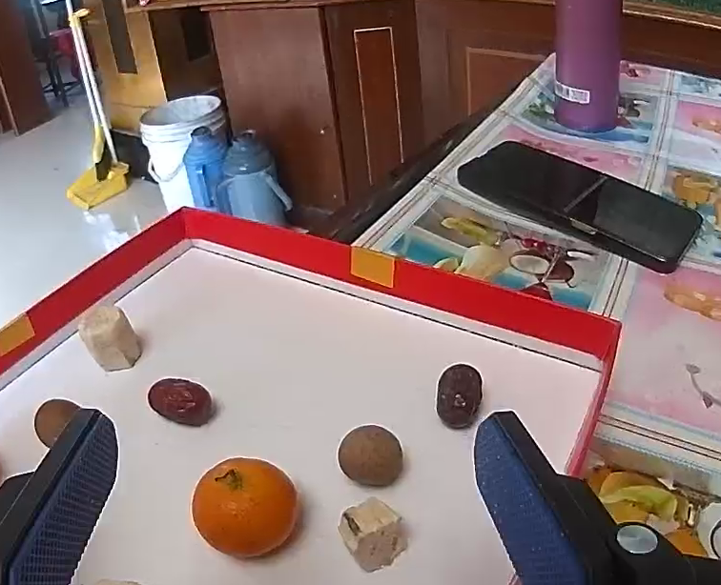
Operator: Tell which is farther away: point x=133, y=166 or point x=359, y=312. Answer in JSON.
Robot: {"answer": "point x=133, y=166"}
Operator: Please tell me the depth of the stemmed orange at x=244, y=504 as seen from the camera. Use cm. Answer in JSON.
Robot: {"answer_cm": 17.6}
Operator: Is point x=669, y=371 more remote from the camera than point x=457, y=54? Answer in JSON.
Robot: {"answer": false}
Operator: Is distance camera to point x=294, y=374 smaller than 10 centimeters? Answer in JSON.
Robot: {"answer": false}
